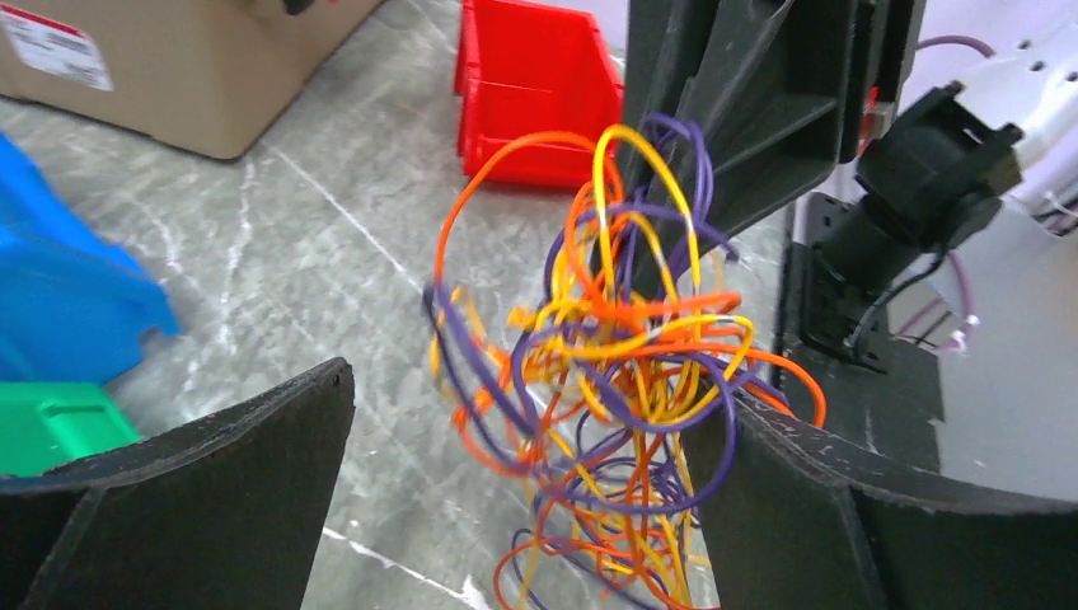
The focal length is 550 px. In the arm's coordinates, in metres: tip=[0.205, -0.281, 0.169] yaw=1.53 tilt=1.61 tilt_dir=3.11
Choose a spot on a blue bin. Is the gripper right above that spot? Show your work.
Blue bin: at (84, 301)
Where the gripper would land: (457, 552)
Gap right in the image ≈ -0.170 m
Gap up in the image ≈ 0.063 m
Image right, in the arm's axes = (cos(yaw), sin(yaw)) = (cos(1.53), sin(1.53)) = (0.041, 0.999)
Image up, in the arm's axes = (-sin(yaw), cos(yaw)) = (-0.999, 0.041)
Move = gap right × image right + gap up × image up = -0.170 × (0.041, 0.999) + 0.063 × (-0.999, 0.041) = (-0.070, -0.167) m
Target = tip + move = (0.205, -0.281) + (-0.070, -0.167) = (0.135, -0.448) m
Distance to move = √((-0.070)² + (-0.167)²) = 0.181 m
Lined up (within 0.02 m)? 0.181 ≥ 0.02, so no
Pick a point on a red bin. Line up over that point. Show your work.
Red bin: at (537, 83)
Where the gripper would land: (457, 552)
Gap right in the image ≈ 0.027 m
Gap up in the image ≈ 0.427 m
Image right, in the arm's axes = (cos(yaw), sin(yaw)) = (cos(1.53), sin(1.53)) = (0.041, 0.999)
Image up, in the arm's axes = (-sin(yaw), cos(yaw)) = (-0.999, 0.041)
Move = gap right × image right + gap up × image up = 0.027 × (0.041, 0.999) + 0.427 × (-0.999, 0.041) = (-0.425, 0.044) m
Target = tip + move = (0.205, -0.281) + (-0.425, 0.044) = (-0.220, -0.237) m
Distance to move = √((-0.425)² + 0.044²) = 0.427 m
Lined up before the move (within 0.02 m)? 0.427 ≥ 0.02, so no
